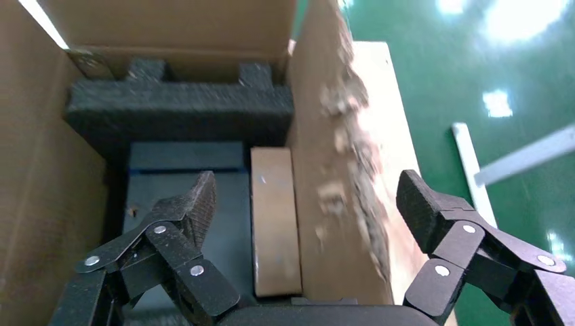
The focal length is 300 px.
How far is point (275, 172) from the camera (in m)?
0.377
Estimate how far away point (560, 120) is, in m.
1.337
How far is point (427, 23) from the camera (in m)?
1.396
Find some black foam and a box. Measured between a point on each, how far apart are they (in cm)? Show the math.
Black foam: at (176, 111), depth ≈ 34.6 cm
Box: at (274, 221), depth ≈ 36.0 cm
Offset in the image plane ≈ 17.4 cm
Depth offset = 36.0 - 34.6 = 1.4 cm
Distance = √(offset in the image plane² + depth offset²) = √(17.4² + 1.4²) = 17.5 cm
